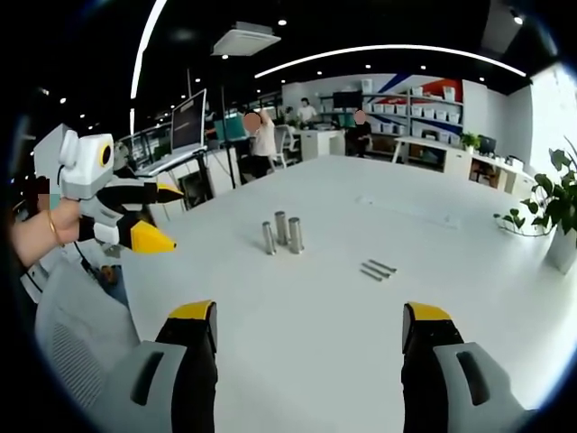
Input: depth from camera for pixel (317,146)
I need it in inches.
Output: Close to 135.6in.
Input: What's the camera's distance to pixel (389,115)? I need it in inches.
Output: It's 164.4in away.
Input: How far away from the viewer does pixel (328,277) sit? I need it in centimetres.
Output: I'd estimate 28.6cm.
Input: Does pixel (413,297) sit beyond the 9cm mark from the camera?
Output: yes
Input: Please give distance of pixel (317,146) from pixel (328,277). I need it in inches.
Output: About 138.2in apart.
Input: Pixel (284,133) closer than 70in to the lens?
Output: no
